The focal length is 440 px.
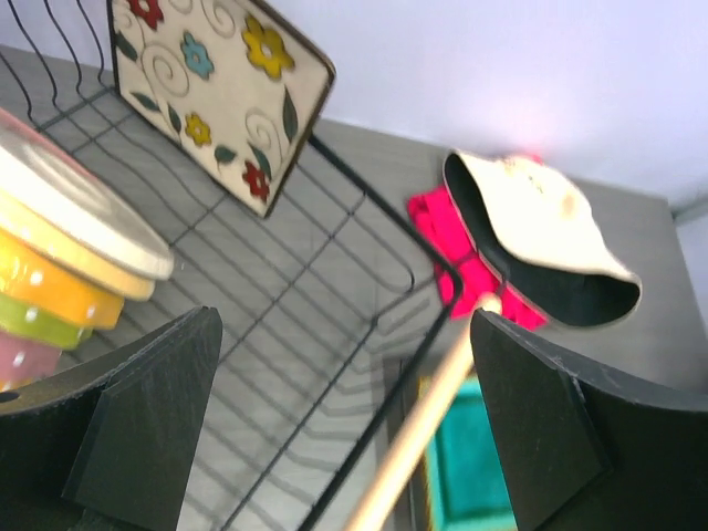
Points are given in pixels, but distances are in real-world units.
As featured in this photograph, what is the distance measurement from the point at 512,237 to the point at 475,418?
0.782ft

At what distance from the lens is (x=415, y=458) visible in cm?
26.4

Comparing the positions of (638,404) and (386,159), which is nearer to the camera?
(638,404)

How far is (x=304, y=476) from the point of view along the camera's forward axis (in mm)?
421

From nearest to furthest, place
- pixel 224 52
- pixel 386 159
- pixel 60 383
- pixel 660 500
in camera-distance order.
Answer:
pixel 660 500
pixel 60 383
pixel 224 52
pixel 386 159

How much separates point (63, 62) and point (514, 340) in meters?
0.55

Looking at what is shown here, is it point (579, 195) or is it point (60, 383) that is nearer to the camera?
point (60, 383)

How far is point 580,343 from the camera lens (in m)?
0.60

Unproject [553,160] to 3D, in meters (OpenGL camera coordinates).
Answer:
(0.311, 0.168, -0.676)

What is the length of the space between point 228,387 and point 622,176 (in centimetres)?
70.0

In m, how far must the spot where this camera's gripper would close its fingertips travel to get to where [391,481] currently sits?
0.15

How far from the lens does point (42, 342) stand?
27.2cm

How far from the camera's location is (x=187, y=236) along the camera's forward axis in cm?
45.3

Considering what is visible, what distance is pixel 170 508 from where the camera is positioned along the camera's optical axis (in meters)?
0.11

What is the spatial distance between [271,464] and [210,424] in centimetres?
6.9

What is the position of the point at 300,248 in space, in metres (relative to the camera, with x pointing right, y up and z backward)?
(-0.063, 0.022, -0.498)

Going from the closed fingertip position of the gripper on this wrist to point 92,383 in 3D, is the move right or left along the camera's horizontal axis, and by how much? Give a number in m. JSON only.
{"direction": "left", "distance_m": 0.047}

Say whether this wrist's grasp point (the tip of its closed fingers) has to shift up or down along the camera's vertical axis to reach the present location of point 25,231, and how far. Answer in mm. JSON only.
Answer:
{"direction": "up", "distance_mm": 39}

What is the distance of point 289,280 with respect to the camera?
0.48 meters

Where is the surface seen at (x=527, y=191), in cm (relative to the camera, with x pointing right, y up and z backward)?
(23.8, 10.5, -59.9)

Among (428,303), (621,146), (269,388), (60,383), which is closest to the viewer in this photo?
(60,383)

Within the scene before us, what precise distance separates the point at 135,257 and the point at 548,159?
2.006 feet

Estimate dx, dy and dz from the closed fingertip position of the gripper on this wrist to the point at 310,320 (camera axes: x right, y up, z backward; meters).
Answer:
(-0.046, -0.039, -0.325)

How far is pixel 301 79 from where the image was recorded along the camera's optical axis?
31.9 cm

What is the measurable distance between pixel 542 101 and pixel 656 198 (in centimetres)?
40.2

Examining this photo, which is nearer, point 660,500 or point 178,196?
point 660,500

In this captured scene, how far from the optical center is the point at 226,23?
32.7 centimetres
